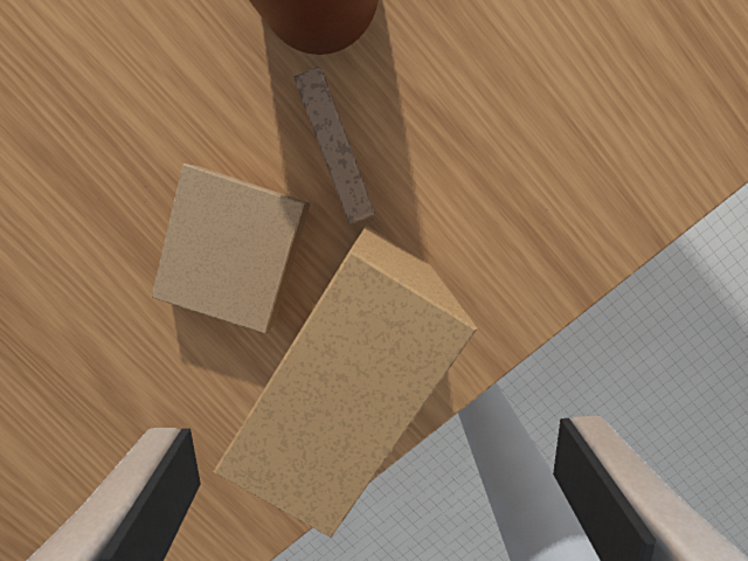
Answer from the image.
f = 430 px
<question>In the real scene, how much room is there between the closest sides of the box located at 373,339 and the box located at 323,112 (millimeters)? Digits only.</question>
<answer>4</answer>
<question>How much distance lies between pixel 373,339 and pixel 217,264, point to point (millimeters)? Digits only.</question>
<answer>134</answer>
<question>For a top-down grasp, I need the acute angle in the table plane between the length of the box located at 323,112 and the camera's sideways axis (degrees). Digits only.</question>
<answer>70</answer>
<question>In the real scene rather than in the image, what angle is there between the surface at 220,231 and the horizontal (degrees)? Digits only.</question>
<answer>0</answer>
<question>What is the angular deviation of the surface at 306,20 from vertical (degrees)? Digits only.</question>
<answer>1</answer>
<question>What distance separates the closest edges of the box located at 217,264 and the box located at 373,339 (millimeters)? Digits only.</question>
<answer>15</answer>
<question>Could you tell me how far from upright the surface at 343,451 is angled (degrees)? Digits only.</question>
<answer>90</answer>
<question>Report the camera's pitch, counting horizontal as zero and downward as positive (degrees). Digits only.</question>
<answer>80</answer>
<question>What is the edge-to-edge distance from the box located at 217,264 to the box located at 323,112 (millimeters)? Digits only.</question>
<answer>18</answer>
